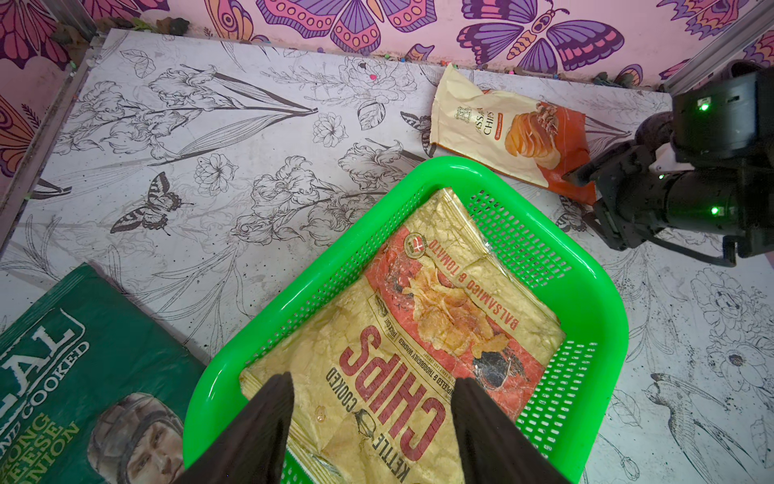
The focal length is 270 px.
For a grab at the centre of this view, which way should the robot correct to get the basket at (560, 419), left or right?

right

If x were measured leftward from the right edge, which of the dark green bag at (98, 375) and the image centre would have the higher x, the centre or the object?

the object

